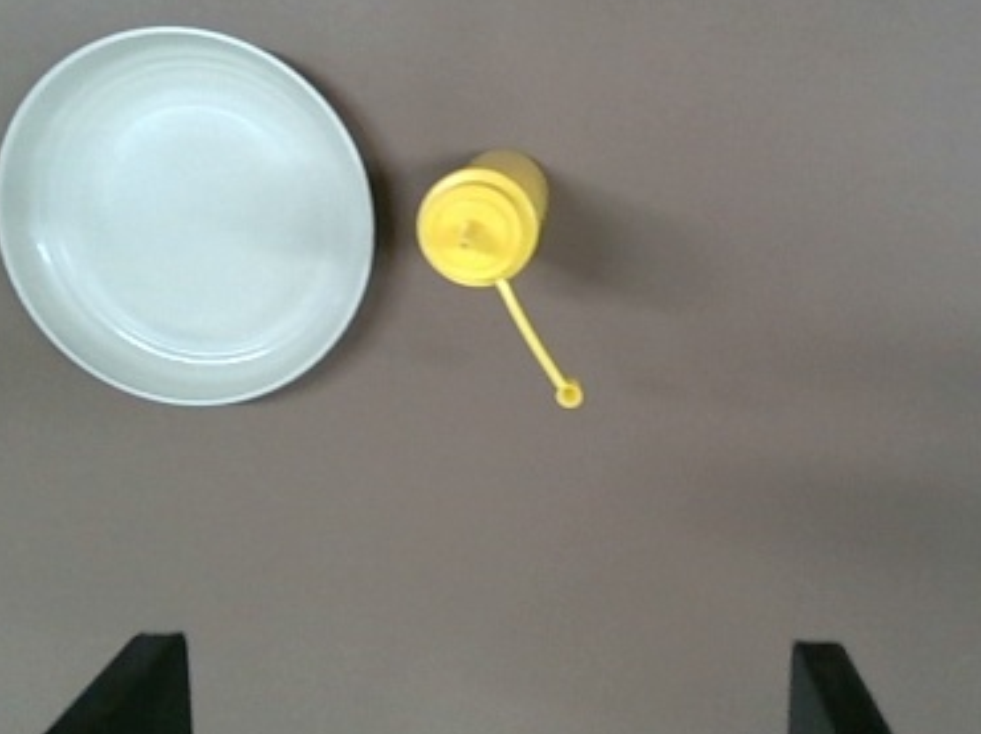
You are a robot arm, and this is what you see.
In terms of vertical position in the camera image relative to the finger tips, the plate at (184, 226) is further up.
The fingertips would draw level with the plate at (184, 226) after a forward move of 39.4 cm.
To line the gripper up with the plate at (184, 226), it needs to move 19.0 cm to the left.
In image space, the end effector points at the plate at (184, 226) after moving up.
